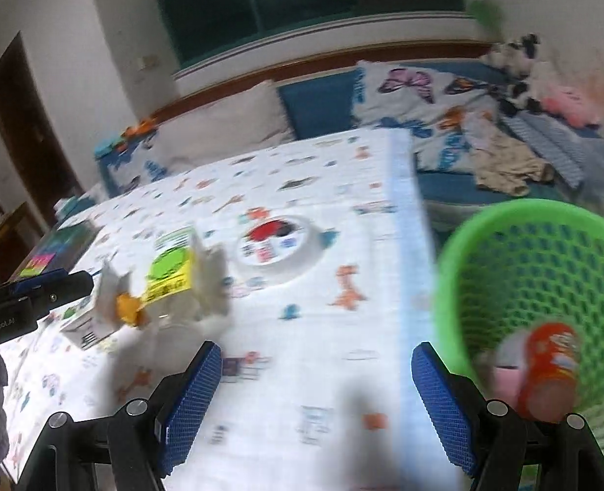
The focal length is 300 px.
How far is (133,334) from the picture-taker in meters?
0.276

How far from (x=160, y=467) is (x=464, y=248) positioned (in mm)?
239

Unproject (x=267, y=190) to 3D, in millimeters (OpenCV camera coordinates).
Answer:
(-51, -82, 441)

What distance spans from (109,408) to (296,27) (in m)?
2.161

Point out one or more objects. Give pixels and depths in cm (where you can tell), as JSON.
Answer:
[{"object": "wrapper", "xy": [131, 308], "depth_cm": 27.3}, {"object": "red can", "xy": [554, 367]}, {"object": "green mesh basket", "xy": [471, 264]}, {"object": "carton", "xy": [170, 269], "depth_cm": 26.5}]

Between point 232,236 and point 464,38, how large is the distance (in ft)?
6.516

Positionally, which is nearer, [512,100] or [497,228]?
[497,228]

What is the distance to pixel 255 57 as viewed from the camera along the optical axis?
1699 mm

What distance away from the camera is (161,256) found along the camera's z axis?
0.950ft

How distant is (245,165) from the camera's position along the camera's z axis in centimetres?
56.2

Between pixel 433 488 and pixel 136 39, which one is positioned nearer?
pixel 433 488

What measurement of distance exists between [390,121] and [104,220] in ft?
3.261

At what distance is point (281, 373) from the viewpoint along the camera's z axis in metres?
0.201

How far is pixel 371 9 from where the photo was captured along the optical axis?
1.475 meters

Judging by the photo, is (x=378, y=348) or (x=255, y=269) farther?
(x=255, y=269)

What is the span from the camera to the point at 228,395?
19.7 centimetres

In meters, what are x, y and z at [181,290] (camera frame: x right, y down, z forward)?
(-0.102, 0.037, 0.239)

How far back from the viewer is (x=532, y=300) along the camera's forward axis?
29.4 cm
